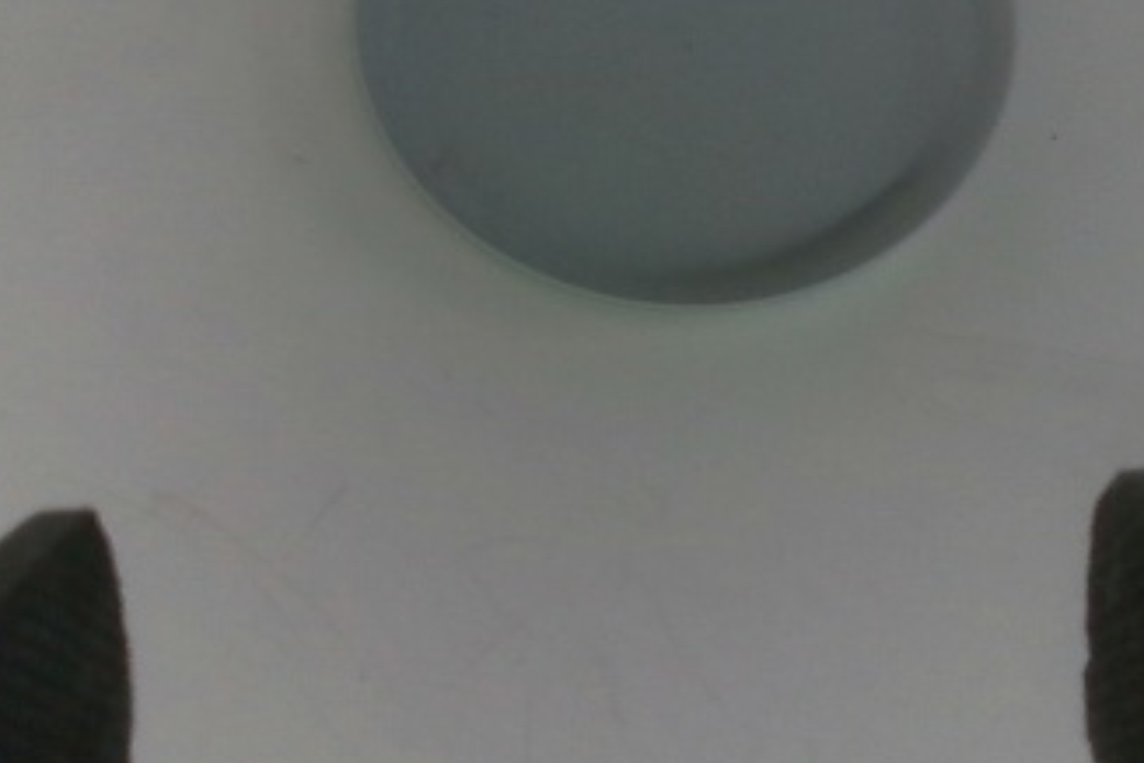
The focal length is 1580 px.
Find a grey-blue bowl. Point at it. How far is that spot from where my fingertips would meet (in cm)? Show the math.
Where the fingertips would meet: at (618, 623), depth ≈ 11.9 cm
Grey-blue bowl: at (683, 22), depth ≈ 47.9 cm
Ahead = object depth - fingertip depth = 47.9 - 11.9 = 36.0 cm
Right of the fingertips ≈ 3.2 cm
Down from the fingertips ≈ -8.8 cm
Straight-line distance = √(ahead² + right² + down²) = √(36.0² + 3.2² + (-8.8)²) = 37.2 cm
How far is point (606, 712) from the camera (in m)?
0.39
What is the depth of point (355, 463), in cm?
42.0
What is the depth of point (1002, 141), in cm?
46.4
